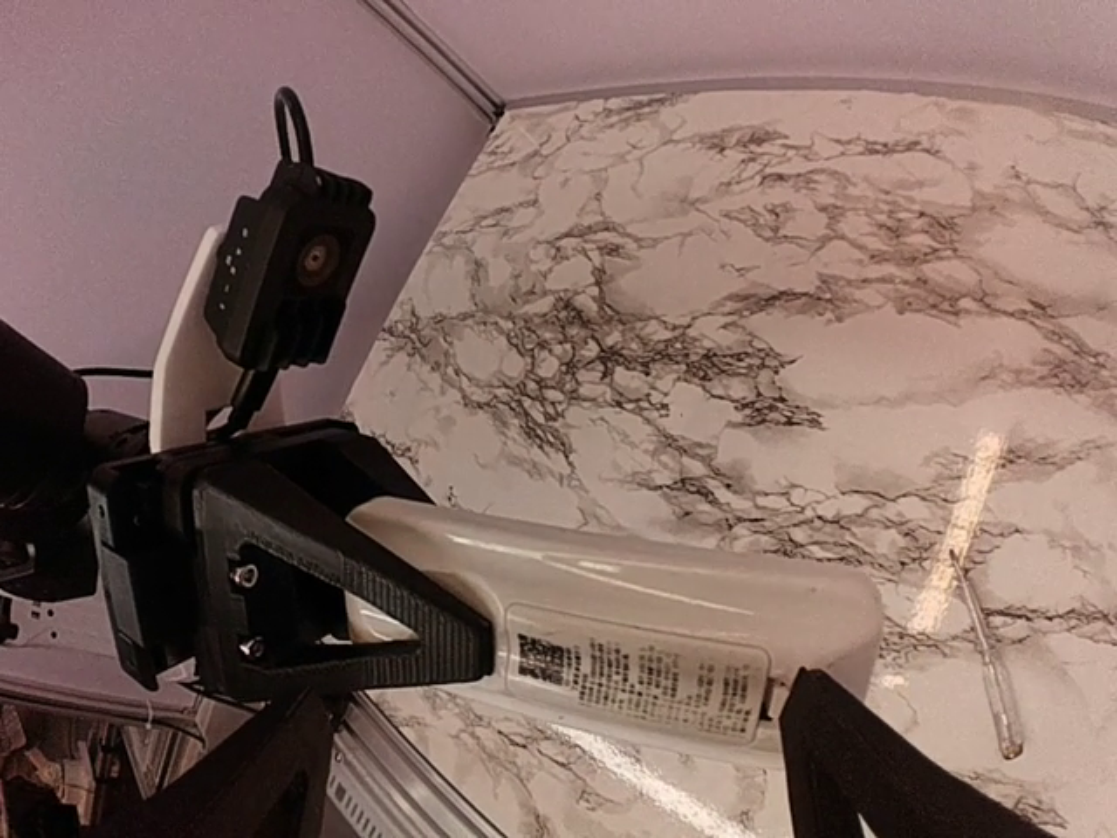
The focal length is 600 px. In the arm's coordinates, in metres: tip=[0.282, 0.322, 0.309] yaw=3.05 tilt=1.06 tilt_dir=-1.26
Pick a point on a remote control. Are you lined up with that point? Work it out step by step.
Remote control: at (664, 611)
Going straight down, the gripper lands at: (629, 710)
Gap right in the image ≈ 0.012 m
Gap up in the image ≈ 0.019 m
Image right, in the arm's axes = (cos(yaw), sin(yaw)) = (cos(3.05), sin(3.05)) = (-0.996, 0.091)
Image up, in the arm's axes = (-sin(yaw), cos(yaw)) = (-0.091, -0.996)
Move = gap right × image right + gap up × image up = 0.012 × (-0.996, 0.091) + 0.019 × (-0.091, -0.996) = (-0.014, -0.018) m
New position = tip + move = (0.282, 0.322) + (-0.014, -0.018) = (0.268, 0.304) m
Distance to move = √((-0.014)² + (-0.018)²) = 0.023 m
Lined up (within 0.02 m)? 0.023 ≥ 0.02, so no
